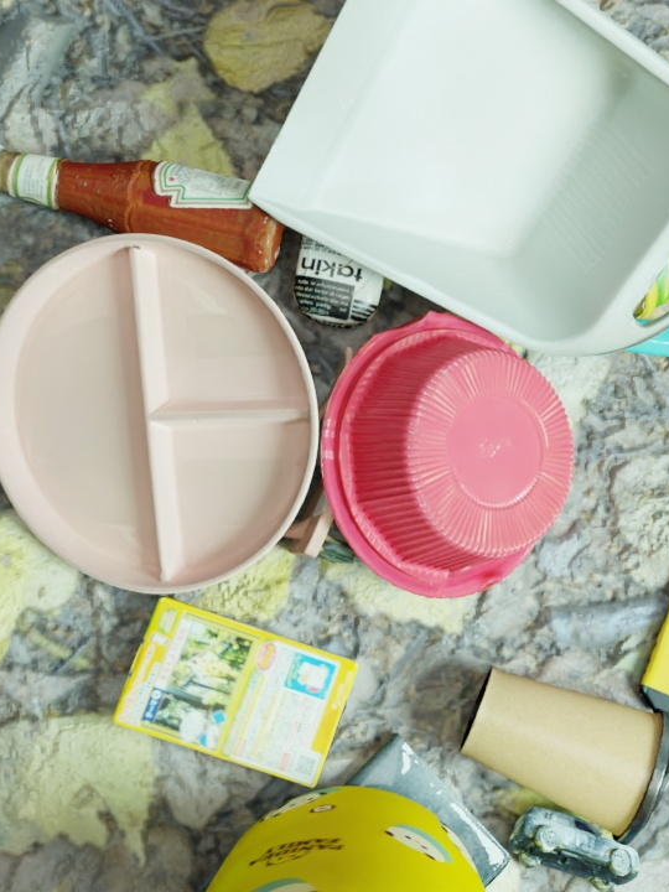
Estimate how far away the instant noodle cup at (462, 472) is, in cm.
75.0
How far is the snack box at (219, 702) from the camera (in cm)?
75.5
